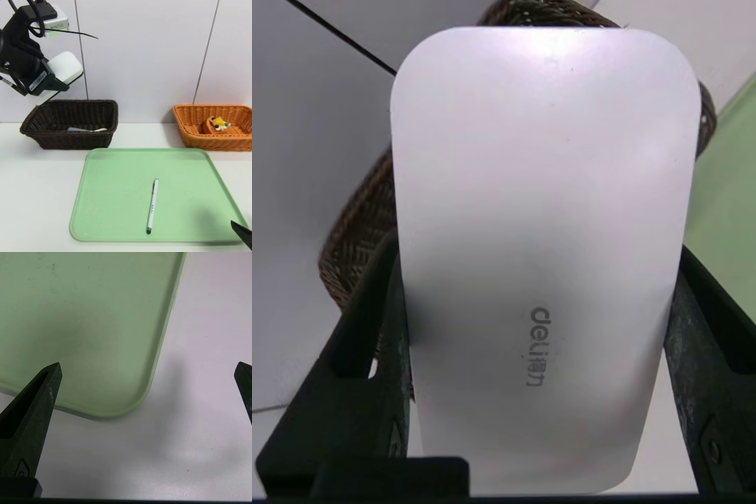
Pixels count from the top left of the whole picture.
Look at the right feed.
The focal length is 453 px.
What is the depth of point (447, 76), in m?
0.09
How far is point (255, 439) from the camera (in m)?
0.48
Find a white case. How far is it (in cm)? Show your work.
Pixel: (540, 246)
Edge pixels: (399, 259), (679, 259)
Apparent span = 679 - 399 = 280 px
Real span ≈ 6.5 cm
Distance = focal length × real span / apparent span = 453 × 6.5 / 280 = 10.5 cm
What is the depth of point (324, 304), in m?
0.46
